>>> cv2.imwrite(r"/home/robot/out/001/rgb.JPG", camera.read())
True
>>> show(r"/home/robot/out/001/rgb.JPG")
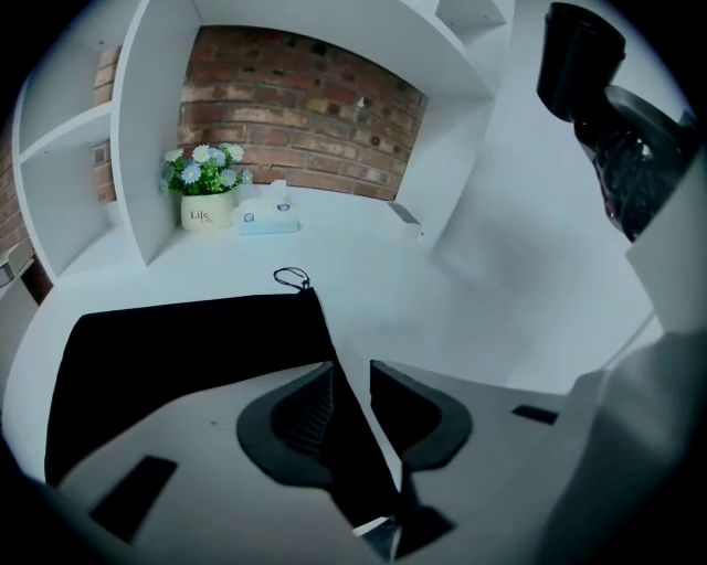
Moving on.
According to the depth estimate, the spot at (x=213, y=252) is 24.5 centimeters from the camera.
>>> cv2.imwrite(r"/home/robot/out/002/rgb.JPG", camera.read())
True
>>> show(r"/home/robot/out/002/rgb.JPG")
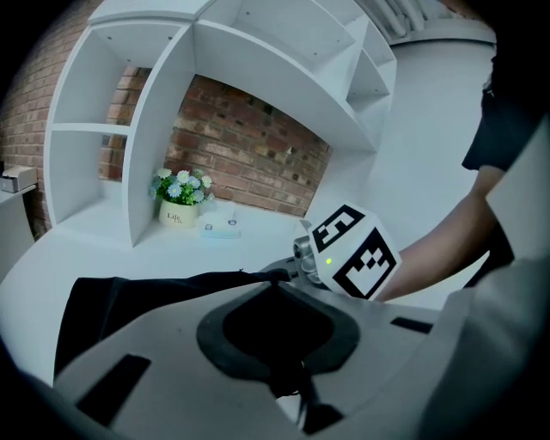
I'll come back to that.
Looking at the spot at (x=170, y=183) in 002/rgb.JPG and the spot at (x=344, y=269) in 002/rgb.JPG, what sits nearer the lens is the spot at (x=344, y=269) in 002/rgb.JPG.
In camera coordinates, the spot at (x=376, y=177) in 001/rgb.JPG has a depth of 58.2 centimeters.
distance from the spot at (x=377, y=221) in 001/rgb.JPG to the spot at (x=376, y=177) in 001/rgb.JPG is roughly 18.6 centimeters
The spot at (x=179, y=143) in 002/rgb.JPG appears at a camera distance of 38.9 centimeters.
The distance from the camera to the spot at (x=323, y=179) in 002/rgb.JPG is 66.0 centimeters.
